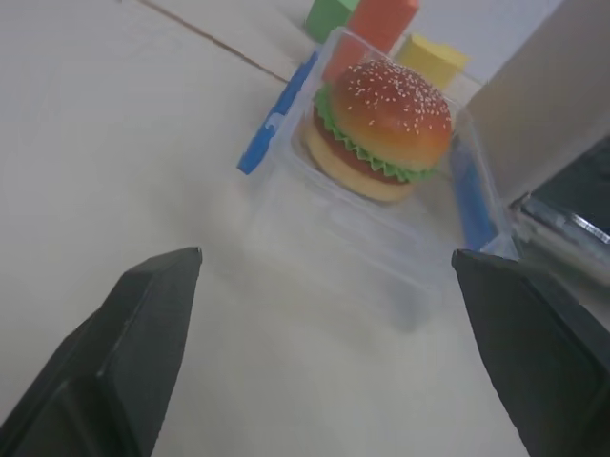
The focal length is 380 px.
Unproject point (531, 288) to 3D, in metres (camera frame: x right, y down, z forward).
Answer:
(0.043, 0.011, 0.071)

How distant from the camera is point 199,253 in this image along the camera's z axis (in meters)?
0.101

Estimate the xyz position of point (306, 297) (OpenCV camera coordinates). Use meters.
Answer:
(0.001, 0.030, 0.169)

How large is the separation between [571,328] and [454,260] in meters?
0.042

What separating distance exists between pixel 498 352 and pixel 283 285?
10.1 cm

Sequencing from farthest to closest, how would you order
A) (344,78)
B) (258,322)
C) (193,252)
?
(344,78)
(258,322)
(193,252)

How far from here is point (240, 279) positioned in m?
0.159

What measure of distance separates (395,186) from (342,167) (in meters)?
0.035

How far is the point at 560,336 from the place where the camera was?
0.062 metres

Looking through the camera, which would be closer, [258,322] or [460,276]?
[460,276]

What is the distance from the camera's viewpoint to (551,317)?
0.064 meters

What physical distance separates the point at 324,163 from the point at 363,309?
9.9 centimetres

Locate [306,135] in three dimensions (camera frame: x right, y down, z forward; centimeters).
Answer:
(0.1, -6.0, 24.0)

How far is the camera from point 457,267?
0.329ft

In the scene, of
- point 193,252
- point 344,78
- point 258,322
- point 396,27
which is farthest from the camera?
point 396,27

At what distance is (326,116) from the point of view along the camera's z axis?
23.2cm

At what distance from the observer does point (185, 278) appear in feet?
0.292

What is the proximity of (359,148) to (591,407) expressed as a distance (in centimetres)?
18.4

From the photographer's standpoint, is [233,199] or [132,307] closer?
[132,307]

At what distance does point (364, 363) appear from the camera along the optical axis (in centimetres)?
16.0

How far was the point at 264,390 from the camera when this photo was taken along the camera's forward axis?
134 millimetres

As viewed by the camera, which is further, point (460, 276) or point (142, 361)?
point (460, 276)

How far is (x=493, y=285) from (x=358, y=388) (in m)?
0.088
